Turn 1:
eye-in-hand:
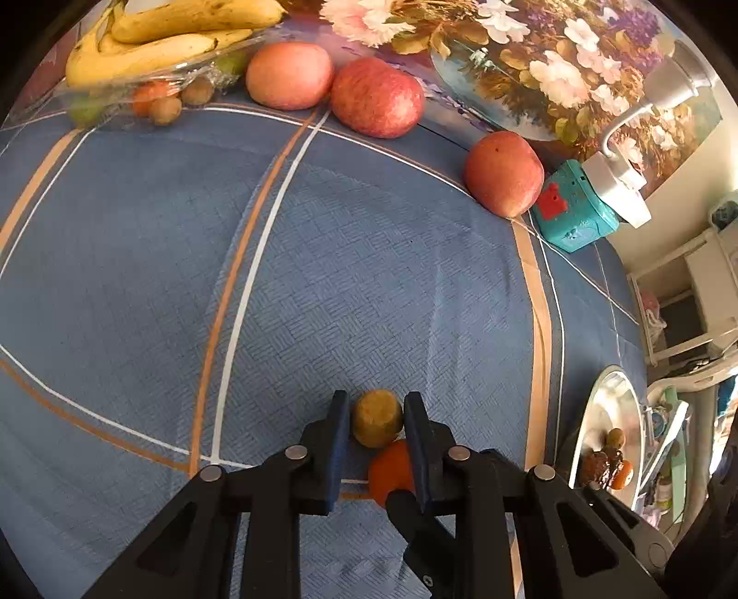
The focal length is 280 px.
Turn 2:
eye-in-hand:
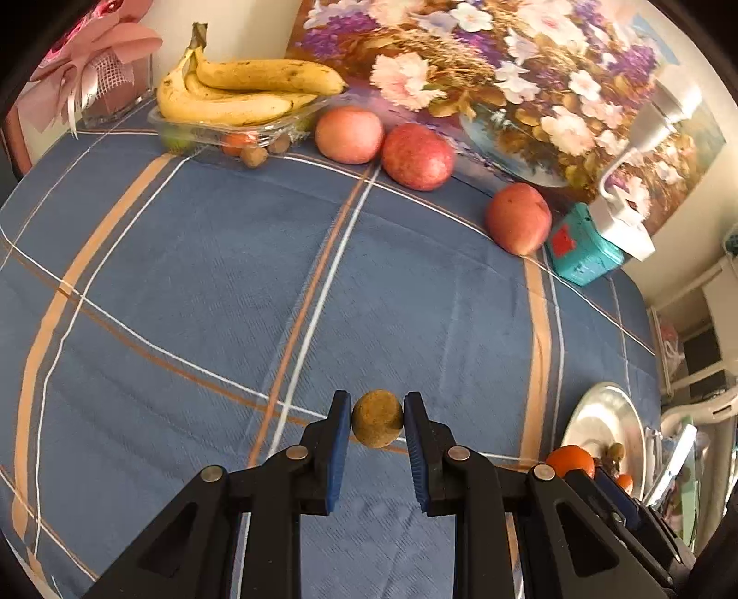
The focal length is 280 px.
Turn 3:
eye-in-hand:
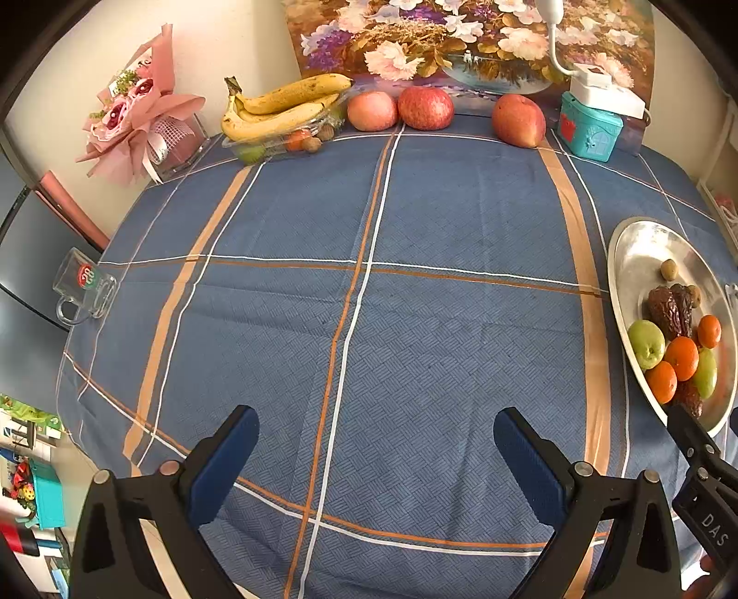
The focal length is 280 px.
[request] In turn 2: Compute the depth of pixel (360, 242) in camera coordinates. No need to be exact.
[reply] 0.22 m
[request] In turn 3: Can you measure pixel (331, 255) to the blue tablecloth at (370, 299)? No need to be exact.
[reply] 0.06 m
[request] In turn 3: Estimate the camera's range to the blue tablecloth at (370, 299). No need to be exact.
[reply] 0.23 m
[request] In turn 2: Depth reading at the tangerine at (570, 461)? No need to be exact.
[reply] 0.12 m
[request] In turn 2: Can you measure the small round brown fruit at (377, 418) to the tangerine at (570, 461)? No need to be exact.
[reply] 0.13 m
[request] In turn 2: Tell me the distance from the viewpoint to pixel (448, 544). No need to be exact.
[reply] 0.15 m
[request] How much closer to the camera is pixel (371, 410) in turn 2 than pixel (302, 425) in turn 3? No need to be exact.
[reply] 0.09 m
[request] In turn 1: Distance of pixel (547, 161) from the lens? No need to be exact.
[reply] 0.24 m
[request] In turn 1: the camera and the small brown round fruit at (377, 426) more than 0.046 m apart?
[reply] yes
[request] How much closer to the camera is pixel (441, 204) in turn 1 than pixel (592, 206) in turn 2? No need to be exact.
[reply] 0.05 m
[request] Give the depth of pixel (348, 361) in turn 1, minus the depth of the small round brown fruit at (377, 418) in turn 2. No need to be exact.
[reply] 0.03 m
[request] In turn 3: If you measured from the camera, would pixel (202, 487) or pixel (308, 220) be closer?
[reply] pixel (202, 487)
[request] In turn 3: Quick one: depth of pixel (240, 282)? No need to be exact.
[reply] 0.26 m
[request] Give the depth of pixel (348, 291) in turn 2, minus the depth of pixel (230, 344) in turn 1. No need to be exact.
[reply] 0.09 m
